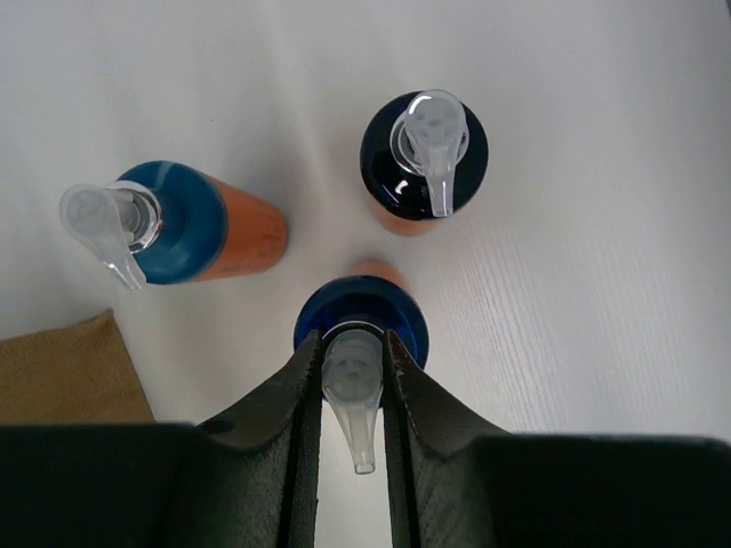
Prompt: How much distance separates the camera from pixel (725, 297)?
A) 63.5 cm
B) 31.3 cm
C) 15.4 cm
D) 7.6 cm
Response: B

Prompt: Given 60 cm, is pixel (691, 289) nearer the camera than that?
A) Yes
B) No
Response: A

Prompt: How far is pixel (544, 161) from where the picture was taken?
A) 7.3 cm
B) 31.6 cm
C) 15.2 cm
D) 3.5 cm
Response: B

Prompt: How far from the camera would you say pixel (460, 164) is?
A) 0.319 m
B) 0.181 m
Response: B

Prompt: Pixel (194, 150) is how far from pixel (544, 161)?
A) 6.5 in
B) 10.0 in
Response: B

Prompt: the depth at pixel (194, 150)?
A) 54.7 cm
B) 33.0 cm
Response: B

